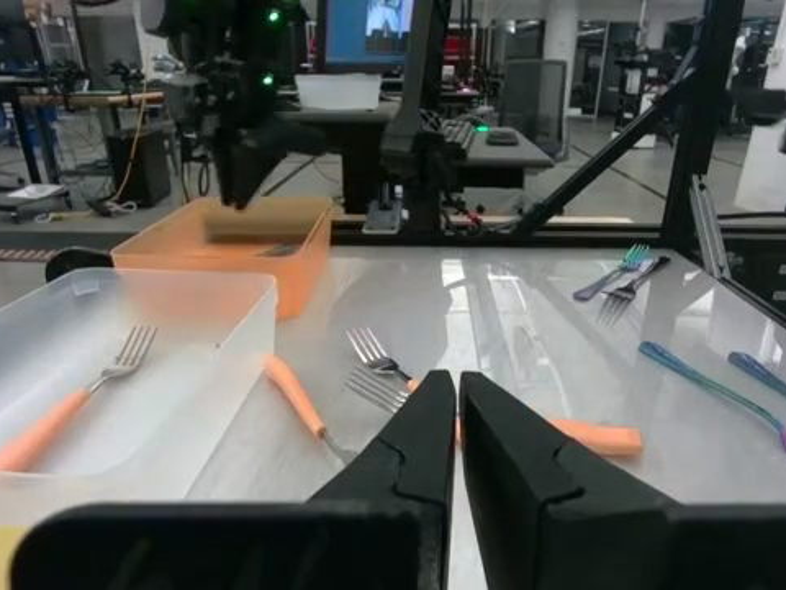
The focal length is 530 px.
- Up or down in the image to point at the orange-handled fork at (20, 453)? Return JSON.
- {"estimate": "down"}
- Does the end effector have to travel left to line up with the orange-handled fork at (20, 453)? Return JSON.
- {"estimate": true}
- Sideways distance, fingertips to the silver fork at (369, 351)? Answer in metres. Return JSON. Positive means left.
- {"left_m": 0.048}
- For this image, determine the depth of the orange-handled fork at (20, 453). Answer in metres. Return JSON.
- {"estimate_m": 0.320}
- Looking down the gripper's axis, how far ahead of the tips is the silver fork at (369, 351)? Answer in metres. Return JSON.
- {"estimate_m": 0.346}
